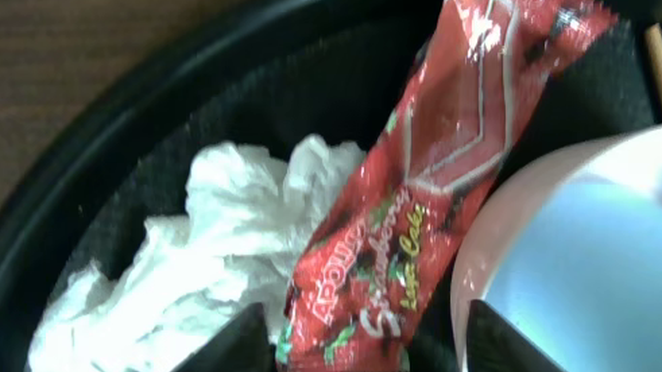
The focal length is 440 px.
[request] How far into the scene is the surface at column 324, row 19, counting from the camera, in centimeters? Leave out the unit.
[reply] 12.9
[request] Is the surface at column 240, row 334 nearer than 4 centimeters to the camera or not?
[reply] no
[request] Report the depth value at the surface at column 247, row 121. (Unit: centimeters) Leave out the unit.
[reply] 14.2
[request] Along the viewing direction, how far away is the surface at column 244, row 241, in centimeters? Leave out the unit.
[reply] 13.1
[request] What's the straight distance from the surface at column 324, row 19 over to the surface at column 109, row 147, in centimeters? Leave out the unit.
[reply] 7.2
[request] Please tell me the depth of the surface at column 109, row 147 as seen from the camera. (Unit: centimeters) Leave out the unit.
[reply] 13.1
